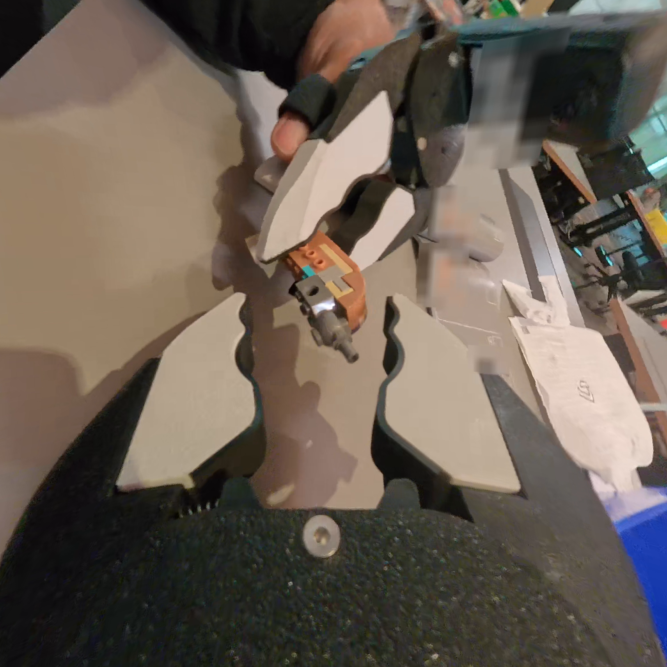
**Question:** What's nearer the camera in this picture, the spot at (116, 209) or the spot at (572, 243)?
**Answer:** Looks like the spot at (116, 209).

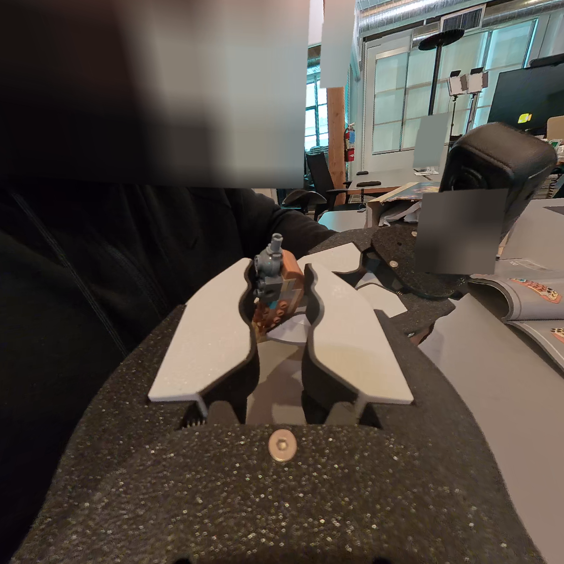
**Question:** What's nearer the camera in this picture, the spot at (521, 486) or the spot at (147, 355)?
**Answer:** Looks like the spot at (147, 355).

